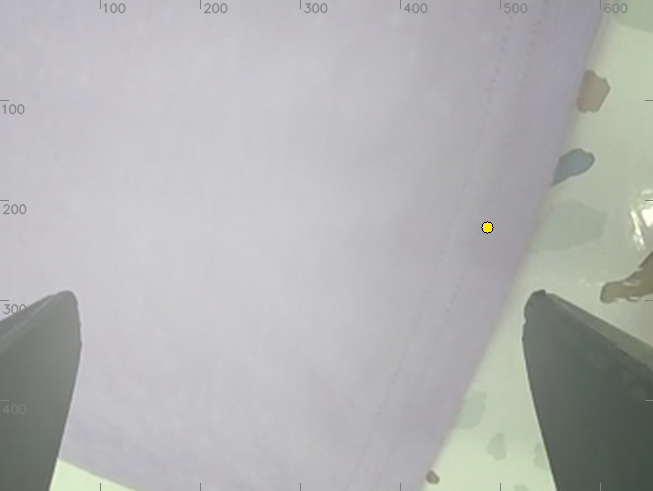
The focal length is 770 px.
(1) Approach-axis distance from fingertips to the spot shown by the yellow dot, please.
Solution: 1.5 inches.
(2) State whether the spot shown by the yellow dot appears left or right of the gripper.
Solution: From what I can see, right.
